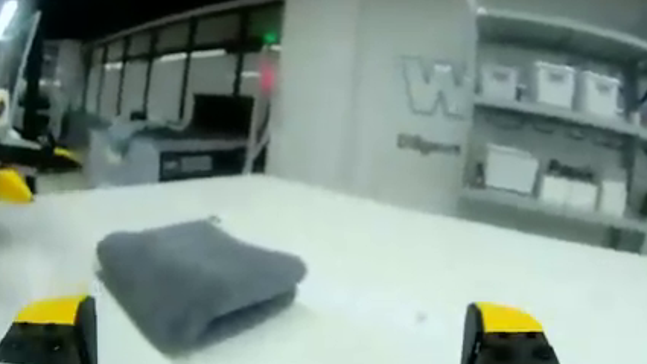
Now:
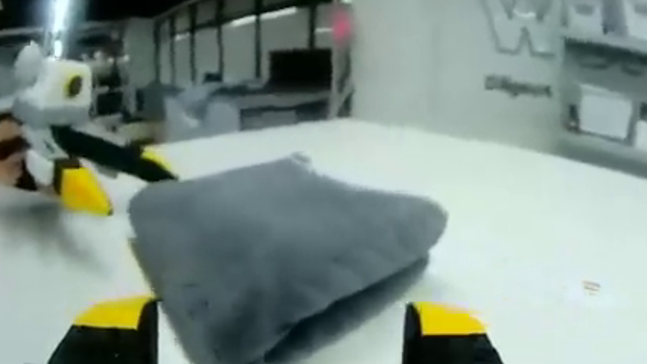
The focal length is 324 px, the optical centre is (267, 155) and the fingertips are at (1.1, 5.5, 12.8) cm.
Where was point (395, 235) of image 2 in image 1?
[272, 276]
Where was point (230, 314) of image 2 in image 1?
[175, 313]
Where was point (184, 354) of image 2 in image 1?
[146, 338]
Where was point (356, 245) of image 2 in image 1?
[248, 279]
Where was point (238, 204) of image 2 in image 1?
[168, 251]
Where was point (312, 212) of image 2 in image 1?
[222, 260]
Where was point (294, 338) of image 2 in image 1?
[211, 330]
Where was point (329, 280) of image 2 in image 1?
[230, 296]
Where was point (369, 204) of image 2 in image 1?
[256, 256]
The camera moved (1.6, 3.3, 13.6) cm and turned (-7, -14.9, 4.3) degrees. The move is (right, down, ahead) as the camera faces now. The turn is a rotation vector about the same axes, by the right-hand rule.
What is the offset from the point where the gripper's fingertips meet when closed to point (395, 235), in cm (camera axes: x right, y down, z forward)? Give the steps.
In image 1: (272, 276)
Lens distortion: too large to triangulate
Depth by eye ≈ 17.7 cm
Right of the camera ≈ 7.5 cm
Down from the camera ≈ 4.7 cm
From the fingertips = (right, down, depth) − fingertips = (7.5, 4.7, 17.7) − (1.1, 5.5, 12.8) = (6.4, -0.8, 4.9) cm
Between the fingers? no
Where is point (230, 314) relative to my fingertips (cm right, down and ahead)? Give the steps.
In image 1: (175, 313)
Lens distortion: too large to triangulate
Depth by eye ≈ 13.5 cm
Right of the camera ≈ -1.7 cm
Down from the camera ≈ 7.3 cm
From the fingertips = (right, down, depth) − fingertips = (-1.7, 7.3, 13.5) − (1.1, 5.5, 12.8) = (-2.8, 1.8, 0.7) cm
Between the fingers? maybe
